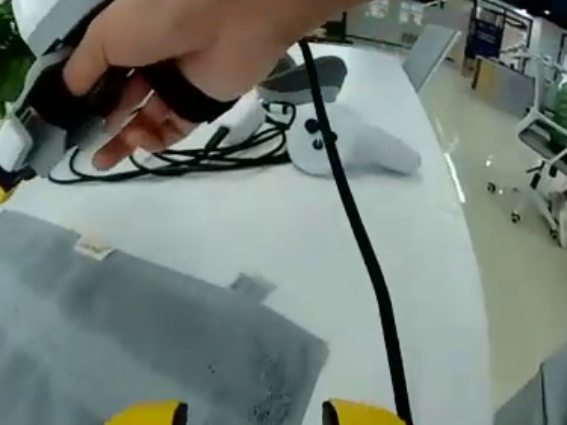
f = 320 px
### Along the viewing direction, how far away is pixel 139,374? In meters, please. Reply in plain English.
The estimated depth of pixel 139,374 from the camera is 0.139 meters.

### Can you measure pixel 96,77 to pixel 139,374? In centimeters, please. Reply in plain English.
A string stretched from pixel 96,77 to pixel 139,374 would measure 15.5 centimeters.

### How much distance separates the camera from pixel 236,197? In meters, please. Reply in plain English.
Measured from the camera, pixel 236,197 is 0.270 meters away.

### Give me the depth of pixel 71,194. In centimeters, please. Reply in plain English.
Measured from the camera, pixel 71,194 is 27.5 centimeters away.

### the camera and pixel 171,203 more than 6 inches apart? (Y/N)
Y.

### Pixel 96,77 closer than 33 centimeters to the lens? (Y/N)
Y.

